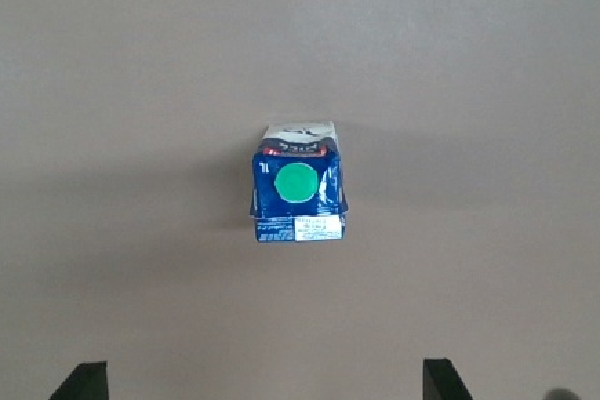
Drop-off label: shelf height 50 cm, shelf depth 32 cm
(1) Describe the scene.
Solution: A blue and white carton with a green cap stands on a plain greyish-brown surface, seen from above. Soft shadows spread to either side of it. Two dark gripper fingers show at the bottom edge of the photo.
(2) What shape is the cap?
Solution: Round, like a circle
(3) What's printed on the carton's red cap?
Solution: The carton's cap is green, not red, and no print is visible on it.
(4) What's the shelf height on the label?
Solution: 50 cm
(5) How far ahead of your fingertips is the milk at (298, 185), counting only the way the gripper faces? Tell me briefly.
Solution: Approximately 26.7 cm.
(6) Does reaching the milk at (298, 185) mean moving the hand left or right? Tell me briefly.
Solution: Should be right.
